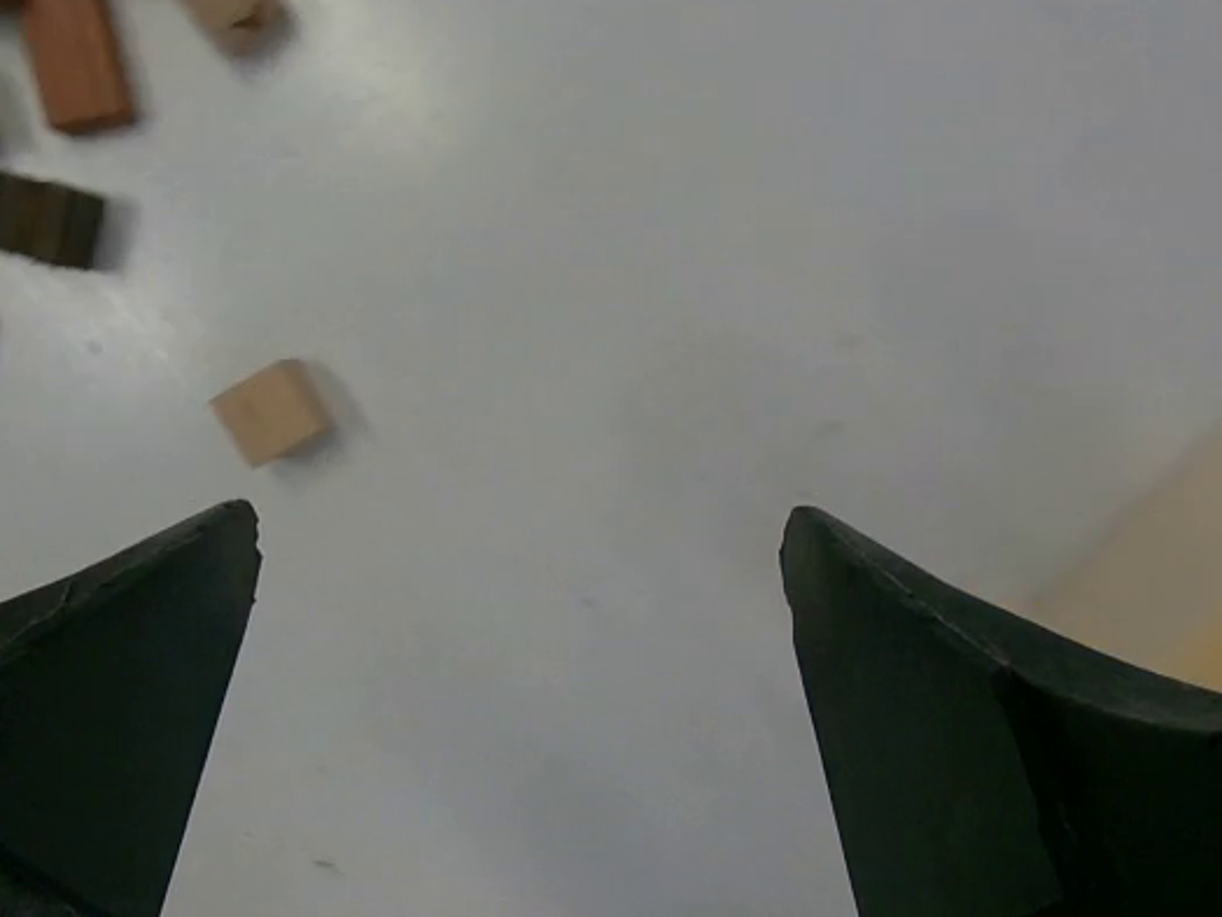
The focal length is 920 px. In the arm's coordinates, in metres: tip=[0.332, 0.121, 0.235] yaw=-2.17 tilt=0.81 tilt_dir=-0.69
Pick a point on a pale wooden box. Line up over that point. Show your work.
Pale wooden box: pixel (1185, 556)
Going straight down, the gripper lands at: (496, 419)
Gap right in the image ≈ 0.299 m
Gap up in the image ≈ -0.063 m
Image right, in the arm's axes = (cos(yaw), sin(yaw)) = (cos(-2.17), sin(-2.17)) = (-0.564, -0.826)
Image up, in the arm's axes = (-sin(yaw), cos(yaw)) = (0.826, -0.564)
Move = gap right × image right + gap up × image up = 0.299 × (-0.564, -0.826) + (-0.063) × (0.826, -0.564) = (-0.221, -0.211) m
New position = tip + move = (0.332, 0.121) + (-0.221, -0.211) = (0.111, -0.090) m
Length of the move = √((-0.221)² + (-0.211)²) = 0.306 m
Lined up already (within 0.02 m)? 0.306 ≥ 0.02, so no
